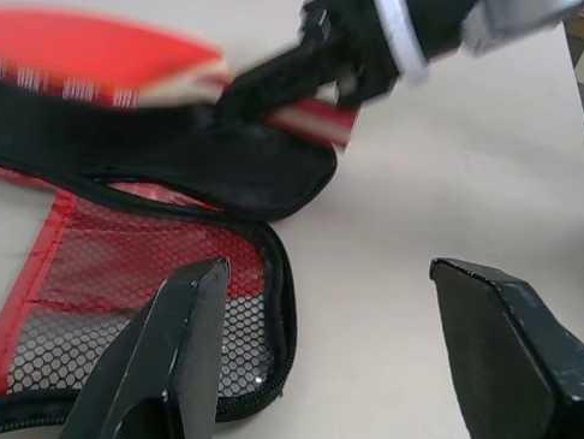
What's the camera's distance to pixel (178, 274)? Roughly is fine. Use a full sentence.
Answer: Relative to the camera, pixel (178, 274) sits at a depth of 8 centimeters.
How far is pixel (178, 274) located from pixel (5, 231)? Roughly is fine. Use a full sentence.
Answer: The estimated distance from pixel (5, 231) to pixel (178, 274) is 18 centimeters.
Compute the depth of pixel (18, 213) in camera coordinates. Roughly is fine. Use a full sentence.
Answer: From the viewpoint of this photo, pixel (18, 213) is 23 centimeters away.
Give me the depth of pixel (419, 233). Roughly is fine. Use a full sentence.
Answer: From the lens, pixel (419, 233) is about 28 centimeters away.
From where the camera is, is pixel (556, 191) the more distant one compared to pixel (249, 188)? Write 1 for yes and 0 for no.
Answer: 1
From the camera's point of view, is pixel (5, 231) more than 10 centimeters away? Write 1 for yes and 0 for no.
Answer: 1
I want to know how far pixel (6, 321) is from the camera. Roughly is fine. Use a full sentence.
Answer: Pixel (6, 321) sits 18 centimeters from the camera.
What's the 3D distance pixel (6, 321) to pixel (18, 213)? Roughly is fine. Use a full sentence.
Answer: A string stretched from pixel (6, 321) to pixel (18, 213) would measure 7 centimeters.
